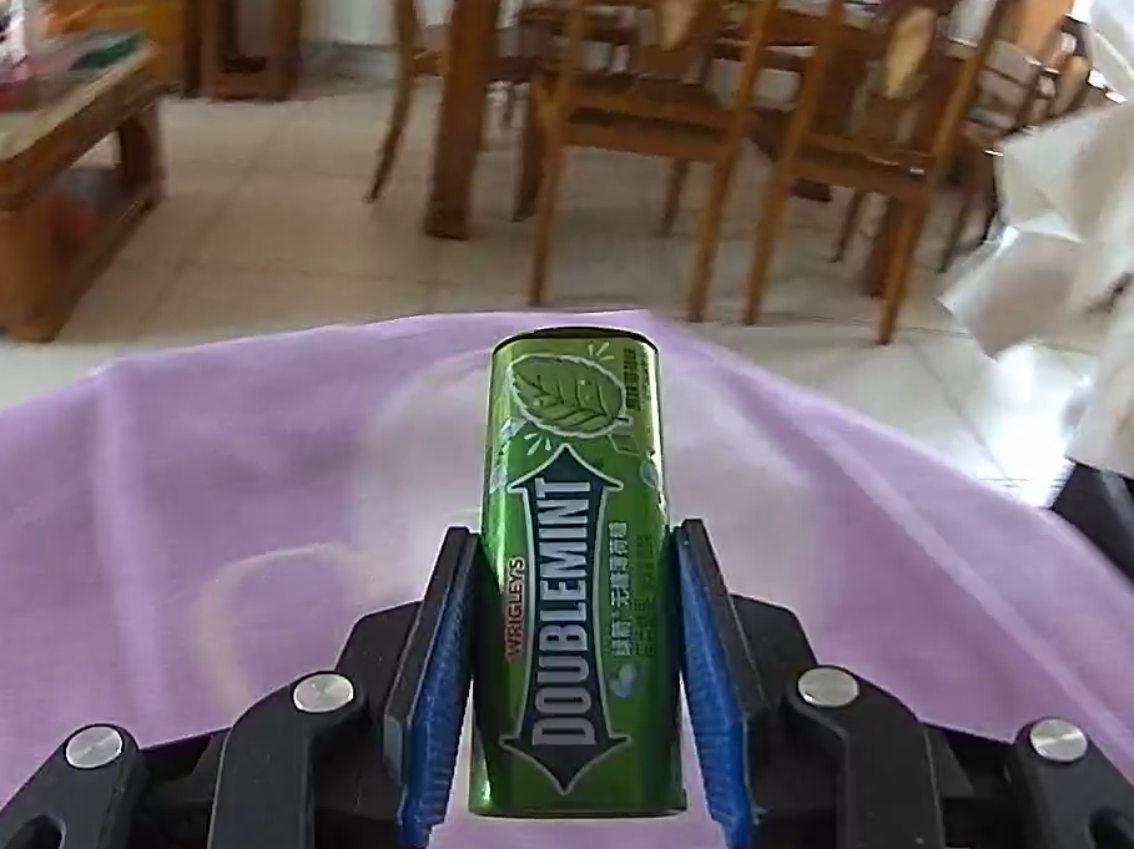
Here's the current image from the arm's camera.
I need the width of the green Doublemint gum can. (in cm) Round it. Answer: 3 centimetres
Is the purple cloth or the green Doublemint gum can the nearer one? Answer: the green Doublemint gum can
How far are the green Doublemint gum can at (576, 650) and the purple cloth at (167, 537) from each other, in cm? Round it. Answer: 17 centimetres
